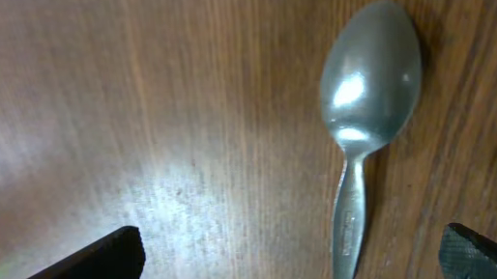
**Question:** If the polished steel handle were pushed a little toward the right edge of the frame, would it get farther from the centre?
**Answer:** yes

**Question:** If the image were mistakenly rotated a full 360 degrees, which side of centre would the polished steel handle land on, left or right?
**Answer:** right

